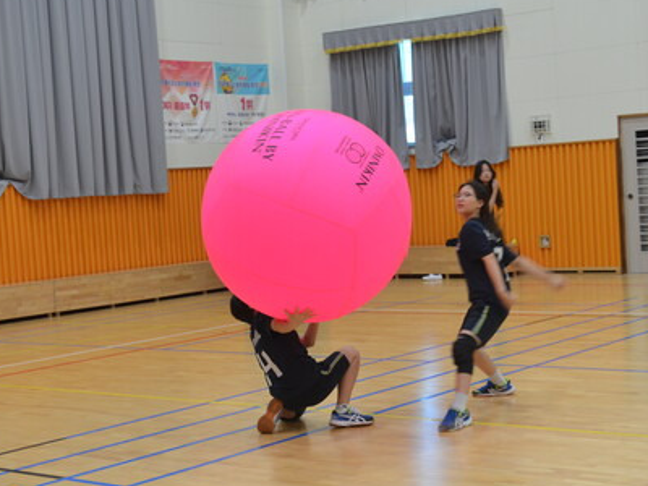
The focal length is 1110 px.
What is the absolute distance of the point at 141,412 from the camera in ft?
24.0

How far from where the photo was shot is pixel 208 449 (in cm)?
609

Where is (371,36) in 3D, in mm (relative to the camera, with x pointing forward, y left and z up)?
(16931, -730, 3154)

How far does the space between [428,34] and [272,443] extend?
11.2 metres

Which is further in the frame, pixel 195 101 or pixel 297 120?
pixel 195 101

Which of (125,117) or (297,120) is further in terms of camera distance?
(125,117)

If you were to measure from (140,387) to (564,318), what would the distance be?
4.53m

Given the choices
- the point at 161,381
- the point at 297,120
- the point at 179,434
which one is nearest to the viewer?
the point at 297,120

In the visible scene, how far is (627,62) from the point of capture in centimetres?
1497

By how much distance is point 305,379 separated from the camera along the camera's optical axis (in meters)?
6.23

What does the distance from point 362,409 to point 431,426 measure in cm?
75

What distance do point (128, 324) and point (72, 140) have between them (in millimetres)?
3003

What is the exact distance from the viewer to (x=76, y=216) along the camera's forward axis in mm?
14875

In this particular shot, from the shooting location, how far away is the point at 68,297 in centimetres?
1456

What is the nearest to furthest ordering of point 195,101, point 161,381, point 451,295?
point 161,381, point 451,295, point 195,101

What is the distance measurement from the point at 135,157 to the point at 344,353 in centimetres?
958

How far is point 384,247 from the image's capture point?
510 centimetres

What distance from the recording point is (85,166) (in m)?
14.8

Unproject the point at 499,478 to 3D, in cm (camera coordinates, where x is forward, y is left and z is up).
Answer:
(507, -81, -109)

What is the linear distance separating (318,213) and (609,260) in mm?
11346

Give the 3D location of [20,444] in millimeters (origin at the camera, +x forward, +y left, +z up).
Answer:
(6544, 1798, -1194)

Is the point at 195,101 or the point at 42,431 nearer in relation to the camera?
the point at 42,431

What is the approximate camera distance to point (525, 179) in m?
16.0
